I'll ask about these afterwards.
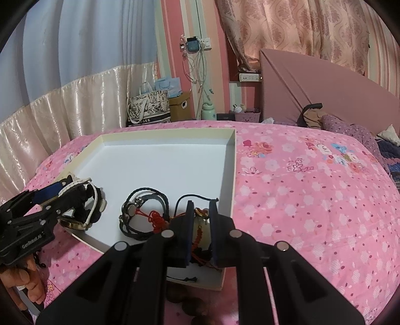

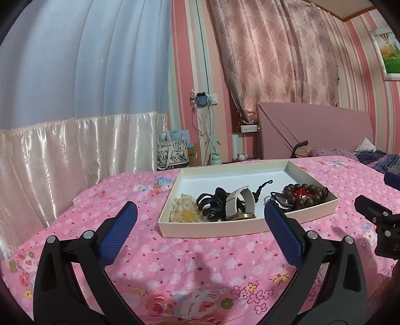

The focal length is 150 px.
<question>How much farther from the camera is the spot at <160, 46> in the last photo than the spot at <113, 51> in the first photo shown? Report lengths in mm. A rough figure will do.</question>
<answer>285</answer>
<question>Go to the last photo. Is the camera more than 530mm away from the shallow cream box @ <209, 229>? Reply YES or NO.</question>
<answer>NO</answer>
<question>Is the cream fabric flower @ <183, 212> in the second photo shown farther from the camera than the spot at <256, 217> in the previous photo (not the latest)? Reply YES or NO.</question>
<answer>YES</answer>
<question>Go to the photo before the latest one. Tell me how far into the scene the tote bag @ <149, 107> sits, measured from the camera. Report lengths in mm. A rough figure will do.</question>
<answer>776</answer>
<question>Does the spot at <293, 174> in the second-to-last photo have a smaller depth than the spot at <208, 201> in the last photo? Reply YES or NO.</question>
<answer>YES</answer>
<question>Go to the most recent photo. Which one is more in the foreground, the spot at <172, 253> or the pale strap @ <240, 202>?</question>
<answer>spot at <172, 253></answer>
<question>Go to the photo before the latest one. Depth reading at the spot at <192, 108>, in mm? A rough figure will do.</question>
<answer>1161</answer>
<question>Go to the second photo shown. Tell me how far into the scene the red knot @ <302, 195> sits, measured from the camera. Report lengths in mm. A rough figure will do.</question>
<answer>264</answer>
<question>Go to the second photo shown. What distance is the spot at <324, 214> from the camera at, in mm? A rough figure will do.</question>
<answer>197</answer>
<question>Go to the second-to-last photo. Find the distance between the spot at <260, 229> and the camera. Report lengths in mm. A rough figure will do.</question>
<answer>146</answer>
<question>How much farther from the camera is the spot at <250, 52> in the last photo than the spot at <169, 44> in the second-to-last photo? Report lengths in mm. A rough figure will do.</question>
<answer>166</answer>
